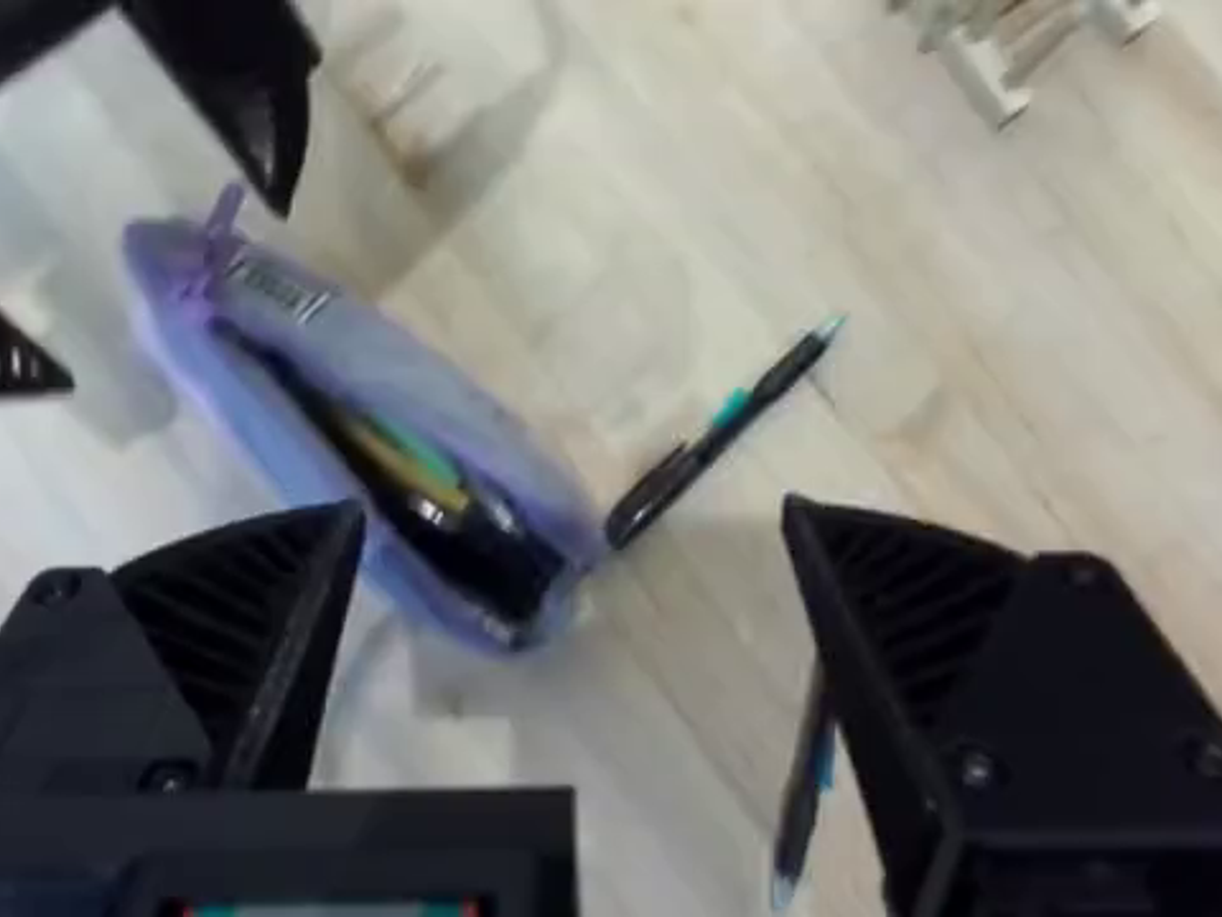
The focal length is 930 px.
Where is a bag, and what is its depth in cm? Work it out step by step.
Position in the image: (304, 370)
Endpoints: (158, 222), (567, 620)
Size in pixels = sqrt((567 - 158)**2 + (620 - 222)**2) = 571 px
Physical size ~ 21.6 cm
Distance = focal length * physical size / size in pixels = 930 * 21.6 / 571 = 35.2 cm
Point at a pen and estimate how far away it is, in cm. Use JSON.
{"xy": [683, 467], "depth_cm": 39.5}
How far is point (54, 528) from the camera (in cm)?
40.6
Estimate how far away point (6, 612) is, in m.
0.404
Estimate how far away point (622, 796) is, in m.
0.397
